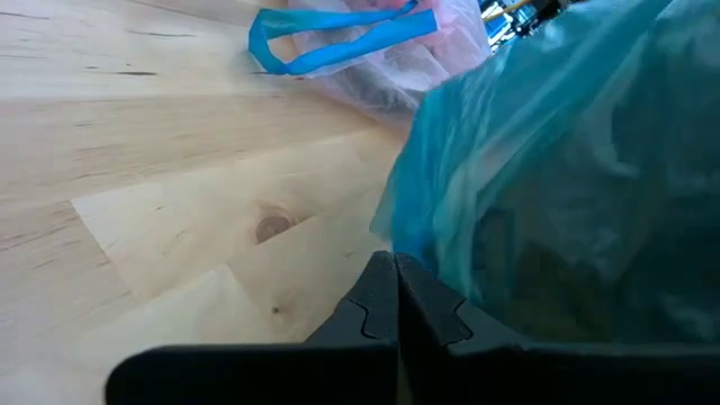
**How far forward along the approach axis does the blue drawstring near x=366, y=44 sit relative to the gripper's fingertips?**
7.6 inches

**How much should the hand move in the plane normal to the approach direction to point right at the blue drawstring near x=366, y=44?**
left: 0.3 inches, up: 3.0 inches

